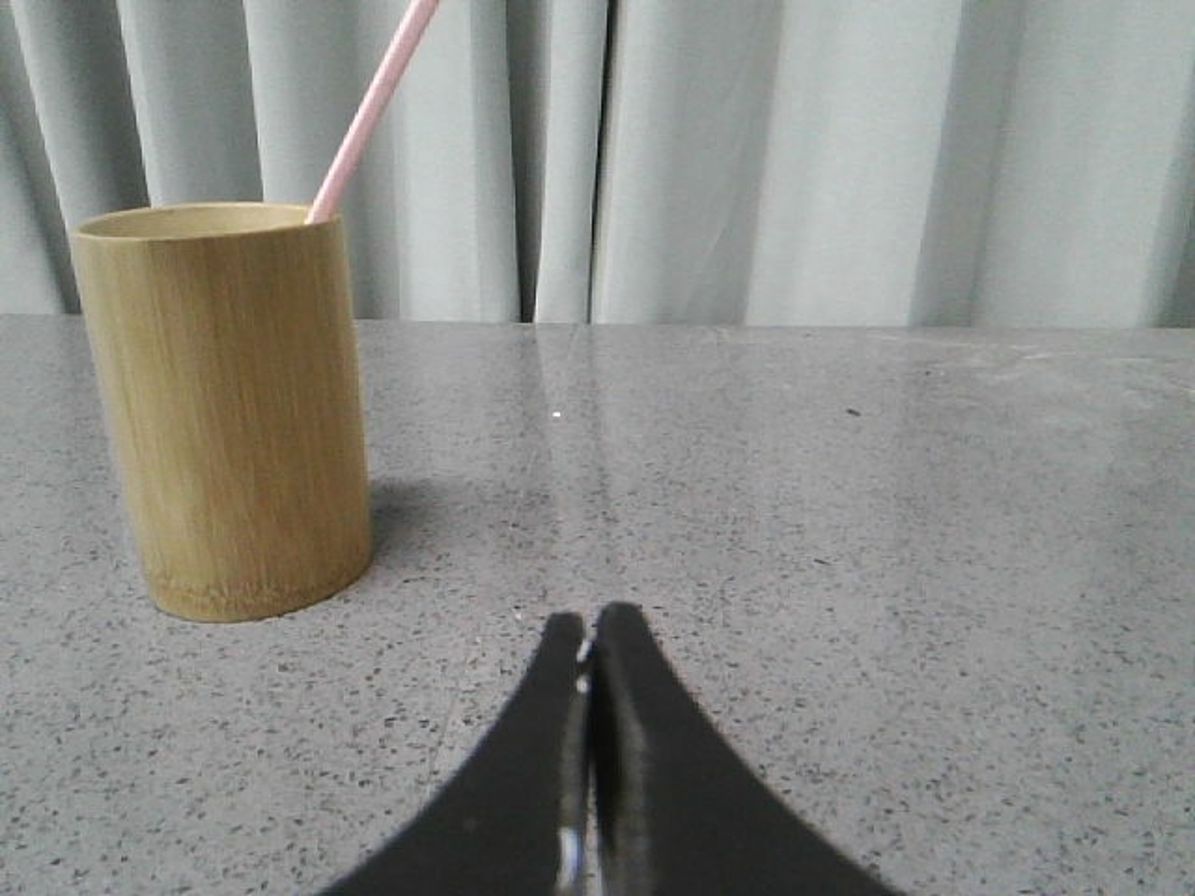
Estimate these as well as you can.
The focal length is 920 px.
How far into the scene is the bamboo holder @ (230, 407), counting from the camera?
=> around 28.2 cm
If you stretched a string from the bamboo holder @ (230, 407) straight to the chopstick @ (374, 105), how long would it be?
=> around 10.9 cm
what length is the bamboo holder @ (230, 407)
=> around 14.7 cm
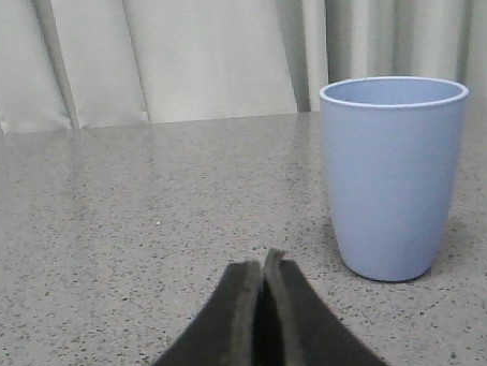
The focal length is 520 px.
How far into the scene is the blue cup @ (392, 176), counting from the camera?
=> around 26.6 cm
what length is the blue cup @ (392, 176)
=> around 12.2 cm
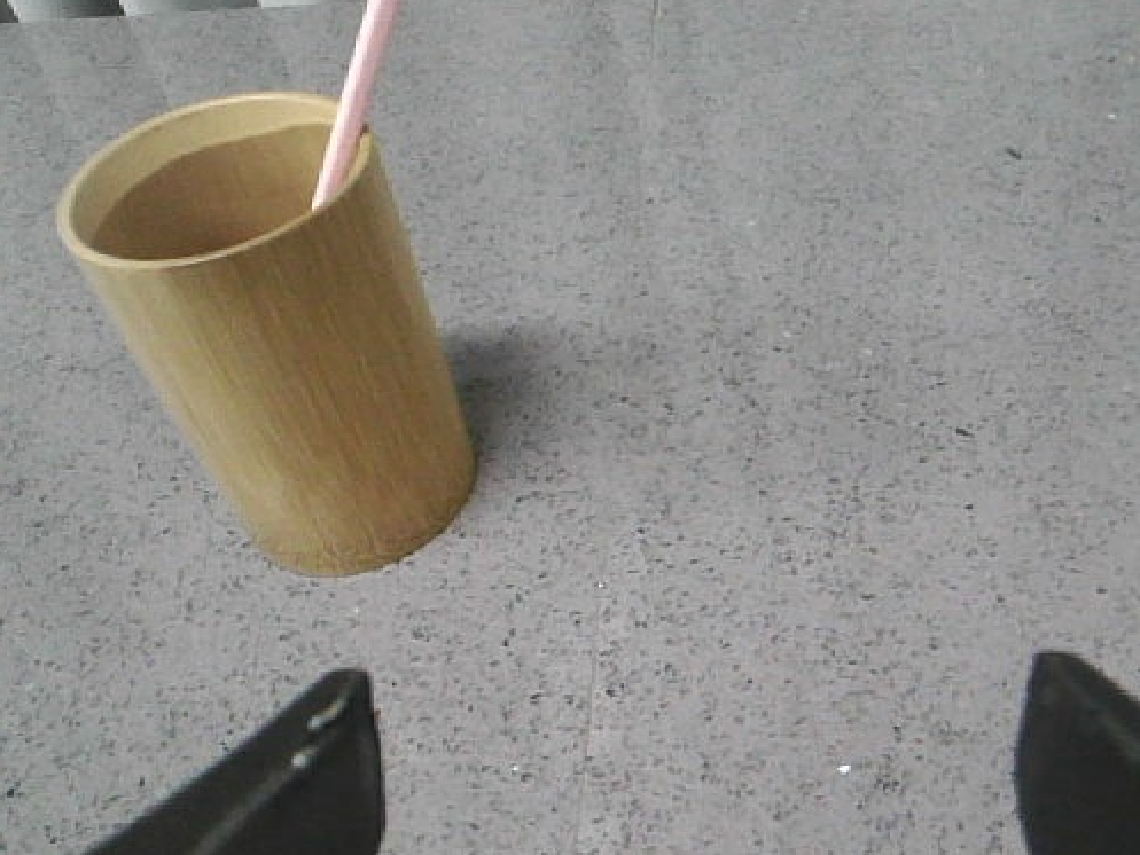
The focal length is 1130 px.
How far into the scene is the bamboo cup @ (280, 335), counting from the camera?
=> around 29.0 cm
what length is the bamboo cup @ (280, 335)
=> around 14.4 cm
